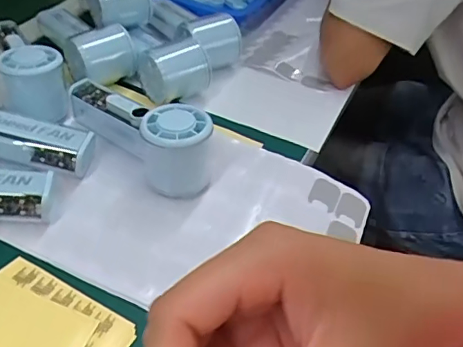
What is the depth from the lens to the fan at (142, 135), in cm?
45.1
